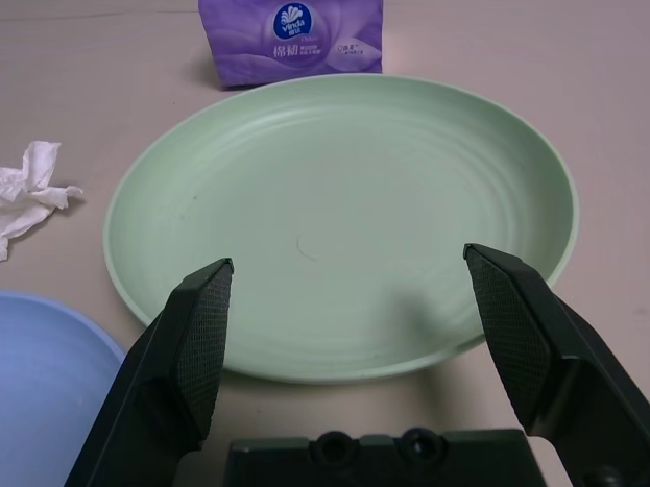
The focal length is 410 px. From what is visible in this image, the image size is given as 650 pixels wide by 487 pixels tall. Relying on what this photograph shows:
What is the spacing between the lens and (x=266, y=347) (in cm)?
15.3

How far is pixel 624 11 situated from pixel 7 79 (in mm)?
544

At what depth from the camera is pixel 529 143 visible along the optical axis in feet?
0.646

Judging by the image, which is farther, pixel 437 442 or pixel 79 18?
pixel 79 18

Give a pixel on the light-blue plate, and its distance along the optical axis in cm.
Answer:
(37,383), 14.6 cm

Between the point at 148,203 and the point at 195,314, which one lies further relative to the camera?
the point at 148,203

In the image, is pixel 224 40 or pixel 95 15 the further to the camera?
pixel 95 15

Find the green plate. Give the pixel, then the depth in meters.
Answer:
(344, 219), 0.204 meters

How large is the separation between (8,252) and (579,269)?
0.272 meters

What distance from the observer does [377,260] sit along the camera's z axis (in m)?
0.183

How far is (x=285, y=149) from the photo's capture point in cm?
24.3

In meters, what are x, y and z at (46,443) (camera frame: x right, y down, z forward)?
(-0.092, 0.066, 0.132)

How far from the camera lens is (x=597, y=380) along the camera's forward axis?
0.072 m

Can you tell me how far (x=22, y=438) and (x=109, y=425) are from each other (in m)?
0.096

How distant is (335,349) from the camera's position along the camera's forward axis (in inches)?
6.01

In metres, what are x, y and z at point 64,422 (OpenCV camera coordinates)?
(-0.089, 0.061, 0.136)

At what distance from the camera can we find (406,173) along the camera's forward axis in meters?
0.228

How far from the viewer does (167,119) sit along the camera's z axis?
12.07 inches

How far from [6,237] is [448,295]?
0.707 feet
